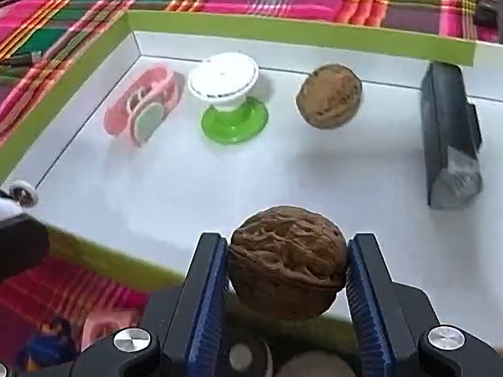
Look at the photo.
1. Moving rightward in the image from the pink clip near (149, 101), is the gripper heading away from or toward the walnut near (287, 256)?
toward
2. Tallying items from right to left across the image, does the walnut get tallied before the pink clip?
yes
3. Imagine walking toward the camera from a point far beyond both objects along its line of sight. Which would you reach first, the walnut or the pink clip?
the pink clip
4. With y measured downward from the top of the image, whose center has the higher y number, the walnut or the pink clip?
the walnut
